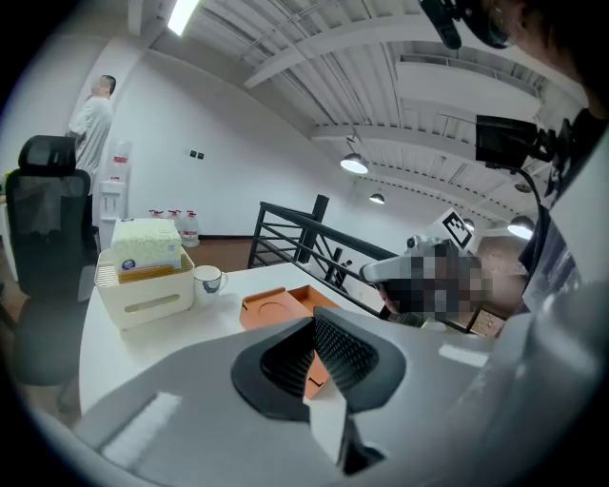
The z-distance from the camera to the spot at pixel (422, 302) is 16 cm.
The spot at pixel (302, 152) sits 301 cm from the camera.
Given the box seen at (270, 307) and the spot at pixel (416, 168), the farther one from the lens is the spot at pixel (416, 168).
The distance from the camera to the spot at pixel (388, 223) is 394 cm.
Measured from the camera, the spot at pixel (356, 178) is 465 cm away.
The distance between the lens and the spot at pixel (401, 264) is 18 cm.
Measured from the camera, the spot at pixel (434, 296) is 14 cm away.
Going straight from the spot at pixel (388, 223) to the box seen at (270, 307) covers 445 cm.
